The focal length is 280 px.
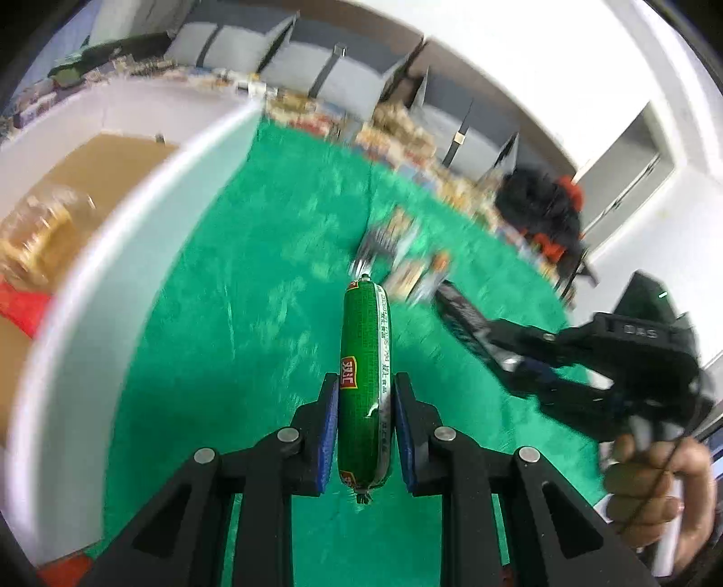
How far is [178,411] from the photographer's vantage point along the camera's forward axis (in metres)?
0.165

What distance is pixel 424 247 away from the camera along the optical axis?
0.461m

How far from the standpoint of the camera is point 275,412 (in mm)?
206

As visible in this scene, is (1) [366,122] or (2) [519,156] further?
(2) [519,156]

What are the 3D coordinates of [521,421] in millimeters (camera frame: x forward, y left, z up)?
(343, -232, -164)

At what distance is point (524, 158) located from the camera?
1.238m

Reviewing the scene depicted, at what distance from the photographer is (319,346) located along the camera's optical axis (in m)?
0.258

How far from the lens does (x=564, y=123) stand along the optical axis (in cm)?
110.5

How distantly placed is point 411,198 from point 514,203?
955mm

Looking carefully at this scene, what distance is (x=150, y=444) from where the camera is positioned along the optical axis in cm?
13.9

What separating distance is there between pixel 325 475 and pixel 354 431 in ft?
0.099

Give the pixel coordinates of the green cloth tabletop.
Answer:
[252,317]

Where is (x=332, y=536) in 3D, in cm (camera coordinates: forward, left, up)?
(16.6, 2.5, -17.8)

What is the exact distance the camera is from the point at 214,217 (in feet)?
0.914

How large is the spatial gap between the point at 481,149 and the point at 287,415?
4.888 feet

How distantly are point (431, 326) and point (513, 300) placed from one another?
0.992 ft

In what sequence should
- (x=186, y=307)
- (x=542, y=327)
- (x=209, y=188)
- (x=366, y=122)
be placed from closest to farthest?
(x=186, y=307) → (x=209, y=188) → (x=542, y=327) → (x=366, y=122)

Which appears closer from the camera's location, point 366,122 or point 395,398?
point 395,398

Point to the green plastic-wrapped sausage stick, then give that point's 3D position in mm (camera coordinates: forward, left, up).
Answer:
(366, 356), at (110, -1, -18)
